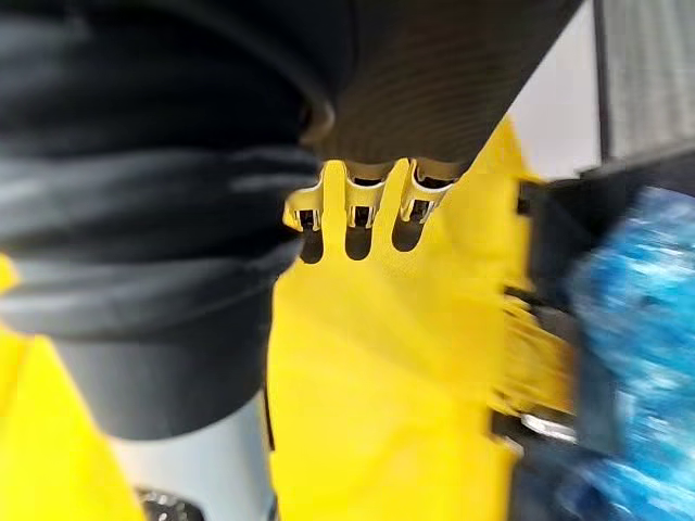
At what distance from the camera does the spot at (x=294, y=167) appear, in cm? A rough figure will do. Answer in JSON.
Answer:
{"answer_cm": 6}
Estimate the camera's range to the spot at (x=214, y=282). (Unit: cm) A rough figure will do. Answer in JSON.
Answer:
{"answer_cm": 5}
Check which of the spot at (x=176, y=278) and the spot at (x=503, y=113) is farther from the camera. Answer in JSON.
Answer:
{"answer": "spot at (x=503, y=113)"}
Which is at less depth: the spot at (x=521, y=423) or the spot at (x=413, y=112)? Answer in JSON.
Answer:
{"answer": "spot at (x=413, y=112)"}
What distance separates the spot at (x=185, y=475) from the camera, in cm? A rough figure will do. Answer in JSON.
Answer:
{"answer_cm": 6}
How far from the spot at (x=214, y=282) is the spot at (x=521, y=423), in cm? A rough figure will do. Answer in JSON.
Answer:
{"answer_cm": 32}
